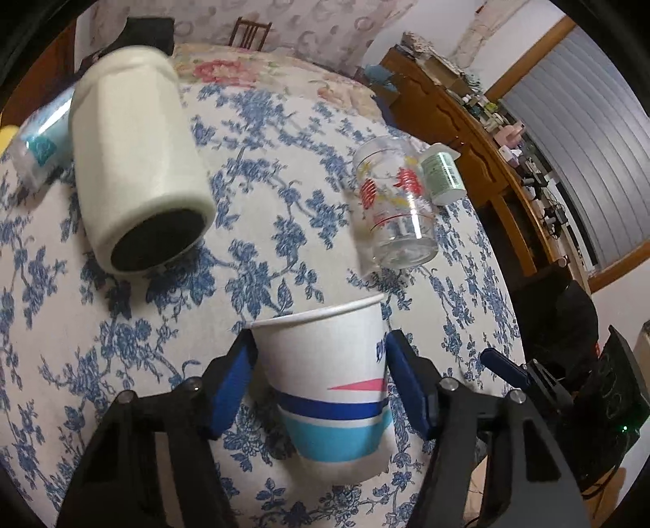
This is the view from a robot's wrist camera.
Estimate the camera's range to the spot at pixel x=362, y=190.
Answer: 19.9 centimetres
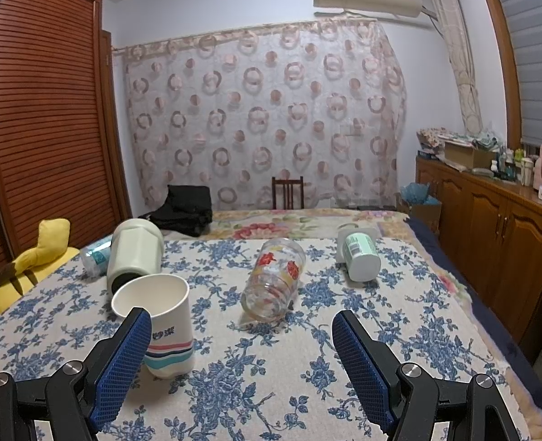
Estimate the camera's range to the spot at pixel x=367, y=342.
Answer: 8.7 centimetres
